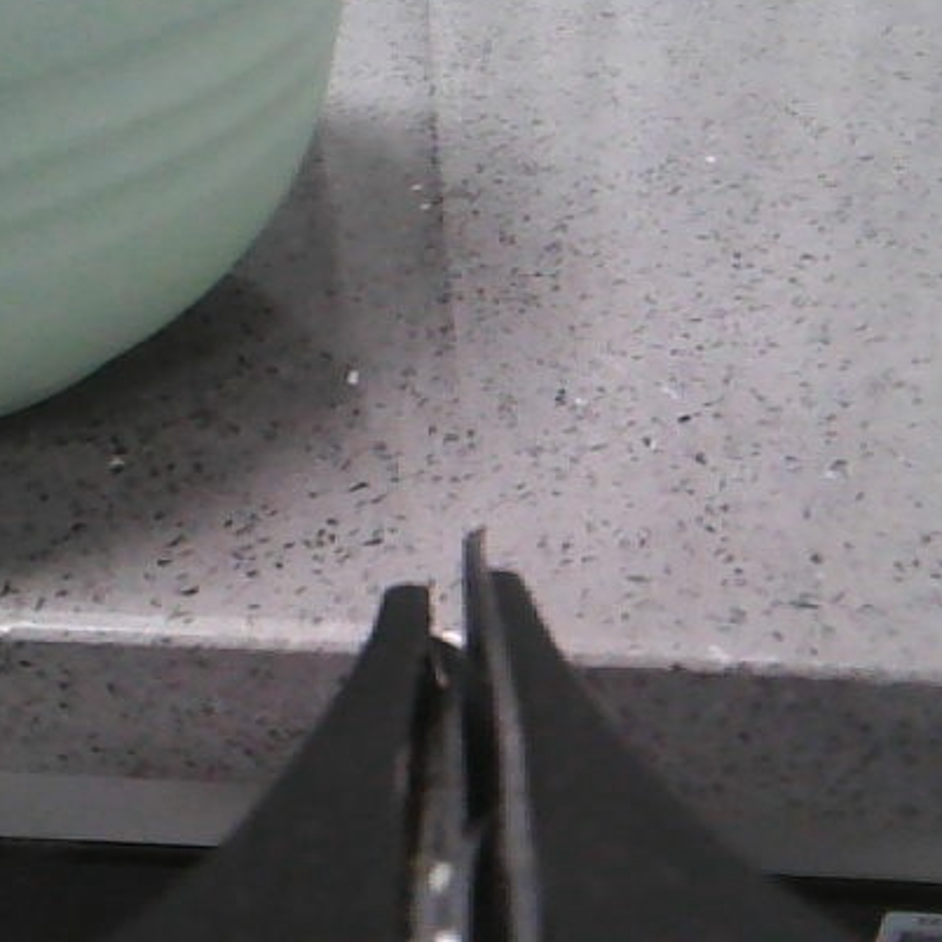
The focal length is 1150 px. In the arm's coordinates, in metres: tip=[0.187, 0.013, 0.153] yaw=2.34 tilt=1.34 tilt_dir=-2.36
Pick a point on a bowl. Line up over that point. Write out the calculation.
Bowl: pixel (12, 57)
Going straight down, the gripper lands at: (492, 927)
Gap right in the picture ~ -0.052 m
Gap up in the picture ~ 0.061 m
Picture right, in the arm's axes = (cos(yaw), sin(yaw)) = (cos(2.34), sin(2.34)) = (-0.696, 0.718)
Picture up, in the arm's axes = (-sin(yaw), cos(yaw)) = (-0.718, -0.696)
Move = gap right * picture right + gap up * picture up = -0.052 * (-0.696, 0.718) + 0.061 * (-0.718, -0.696) = (-0.008, -0.080) m
Target = tip + move = (0.187, 0.013) + (-0.008, -0.080) = (0.179, -0.067) m
Length of the move = sqrt((-0.008)**2 + (-0.080)**2) = 0.080 m
Lined up already (within 0.02 m)? 0.080 >= 0.02, so no
